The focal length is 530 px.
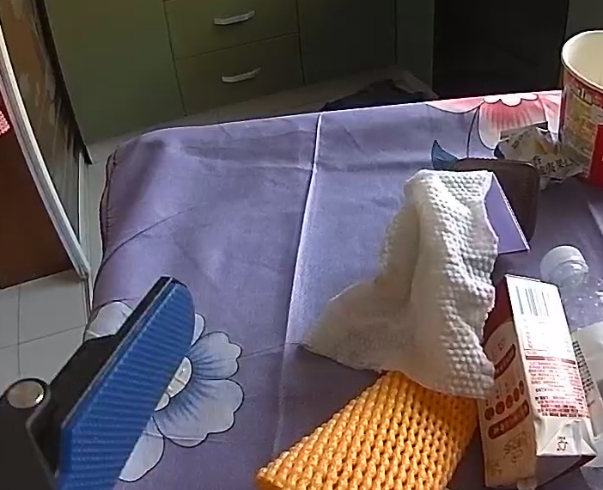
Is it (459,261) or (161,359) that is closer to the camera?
(161,359)

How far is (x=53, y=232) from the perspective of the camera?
1.329 metres

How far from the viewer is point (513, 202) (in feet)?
1.218

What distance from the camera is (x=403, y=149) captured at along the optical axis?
0.486 meters

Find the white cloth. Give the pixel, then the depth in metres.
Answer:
[424,304], 0.285 metres

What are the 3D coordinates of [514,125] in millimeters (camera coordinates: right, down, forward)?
(211, -116, 486)

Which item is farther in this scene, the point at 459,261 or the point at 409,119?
the point at 409,119

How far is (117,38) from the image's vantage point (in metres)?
1.596

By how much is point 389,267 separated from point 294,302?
91 mm

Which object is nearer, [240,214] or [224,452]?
[224,452]

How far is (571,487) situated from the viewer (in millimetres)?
245

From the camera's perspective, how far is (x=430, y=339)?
27.2 cm

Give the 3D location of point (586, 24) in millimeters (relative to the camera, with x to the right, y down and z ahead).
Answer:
(653, -499, 1016)

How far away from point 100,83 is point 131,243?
146.1 cm

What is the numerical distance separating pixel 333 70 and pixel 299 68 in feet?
0.468

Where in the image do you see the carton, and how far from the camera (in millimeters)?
(532, 382), 237 millimeters

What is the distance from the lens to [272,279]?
1.298ft

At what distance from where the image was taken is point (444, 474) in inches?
9.12

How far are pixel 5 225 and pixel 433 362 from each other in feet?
4.401

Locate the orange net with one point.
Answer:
(368, 459)
